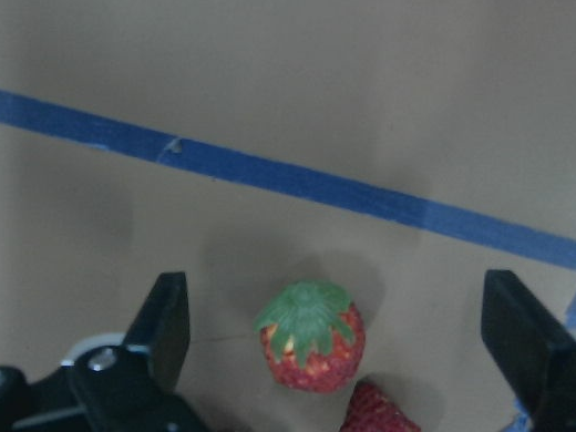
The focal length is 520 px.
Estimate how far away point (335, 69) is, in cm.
13.9
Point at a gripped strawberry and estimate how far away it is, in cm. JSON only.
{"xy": [311, 327], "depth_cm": 14.2}
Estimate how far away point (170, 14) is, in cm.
13.4
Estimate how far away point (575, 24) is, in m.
0.135
